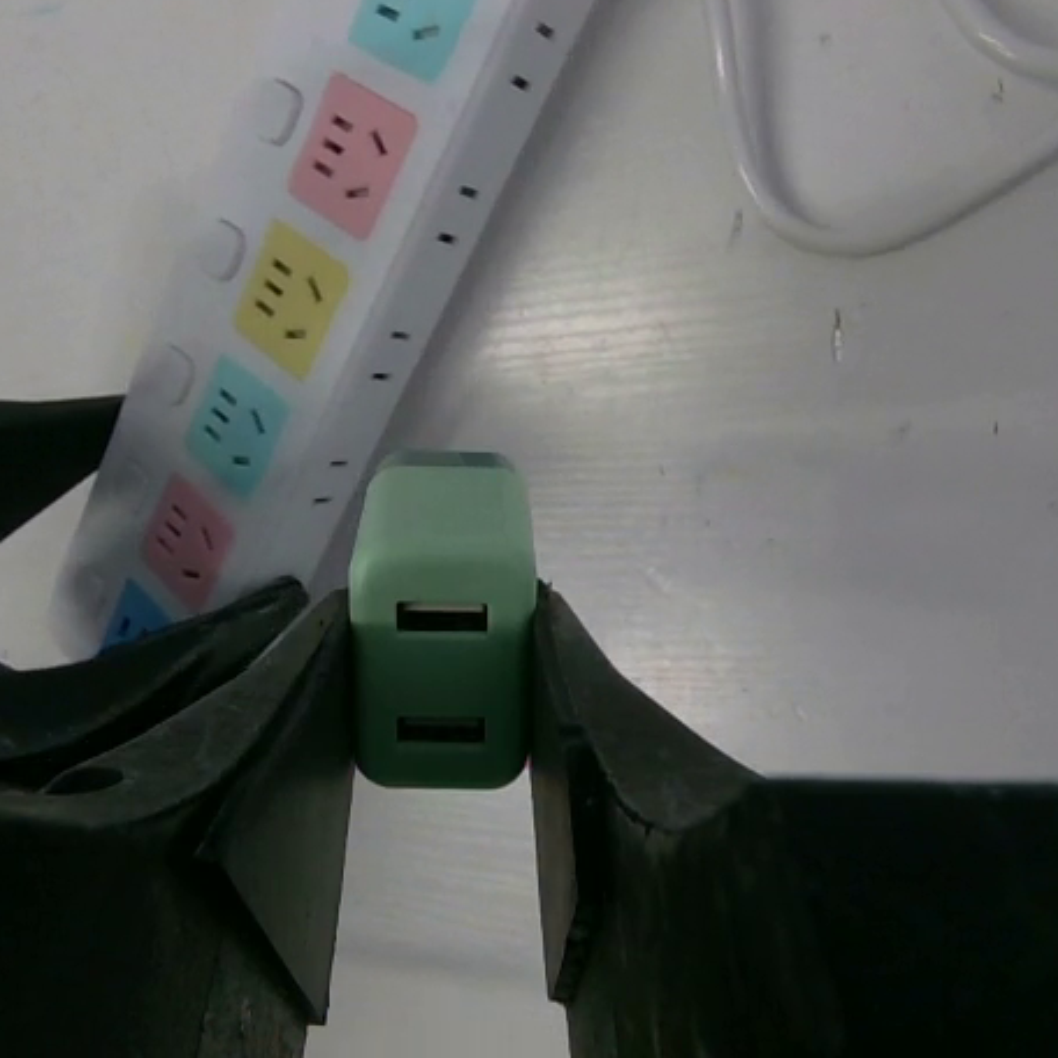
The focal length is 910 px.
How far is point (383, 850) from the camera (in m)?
0.072
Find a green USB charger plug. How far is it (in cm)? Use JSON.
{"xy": [446, 553], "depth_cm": 12.7}
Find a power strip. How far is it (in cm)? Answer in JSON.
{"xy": [416, 59], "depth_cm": 23.0}
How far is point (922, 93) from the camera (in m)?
0.209
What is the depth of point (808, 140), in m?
0.220
